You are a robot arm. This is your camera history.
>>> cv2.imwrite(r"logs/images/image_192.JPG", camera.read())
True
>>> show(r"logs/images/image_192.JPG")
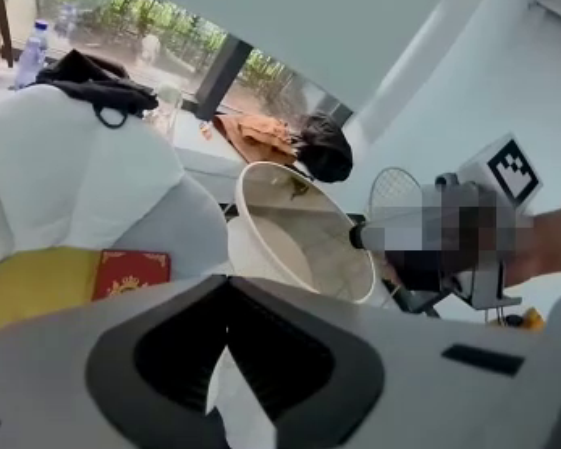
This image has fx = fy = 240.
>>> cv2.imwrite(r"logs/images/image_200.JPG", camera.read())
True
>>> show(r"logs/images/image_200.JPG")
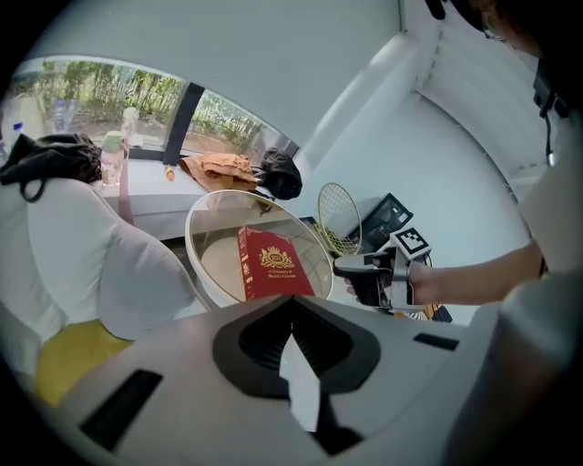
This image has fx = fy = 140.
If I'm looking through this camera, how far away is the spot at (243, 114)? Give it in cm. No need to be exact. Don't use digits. Seventy-eight centimetres
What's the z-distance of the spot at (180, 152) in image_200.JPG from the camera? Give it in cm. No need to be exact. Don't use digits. Fifty centimetres
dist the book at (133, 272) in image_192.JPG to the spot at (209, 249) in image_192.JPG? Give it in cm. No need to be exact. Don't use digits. Twenty centimetres
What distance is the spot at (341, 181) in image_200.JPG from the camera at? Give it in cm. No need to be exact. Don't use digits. One hundred eighty-six centimetres
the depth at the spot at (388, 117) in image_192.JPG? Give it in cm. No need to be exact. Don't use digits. One hundred thirty-four centimetres
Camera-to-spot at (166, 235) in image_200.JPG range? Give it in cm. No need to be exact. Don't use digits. Fifty-three centimetres
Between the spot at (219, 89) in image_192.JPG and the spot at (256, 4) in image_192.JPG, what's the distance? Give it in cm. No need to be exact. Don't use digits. Thirty-seven centimetres
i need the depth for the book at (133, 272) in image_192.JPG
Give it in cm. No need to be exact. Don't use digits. Fifty-one centimetres
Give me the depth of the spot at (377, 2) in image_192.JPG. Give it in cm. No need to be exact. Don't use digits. Eighty-one centimetres
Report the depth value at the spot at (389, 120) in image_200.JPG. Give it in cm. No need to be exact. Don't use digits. One hundred thirty-eight centimetres
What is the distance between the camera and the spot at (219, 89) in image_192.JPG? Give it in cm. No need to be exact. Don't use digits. Eighty-seven centimetres
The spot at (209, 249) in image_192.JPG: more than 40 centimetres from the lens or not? Yep
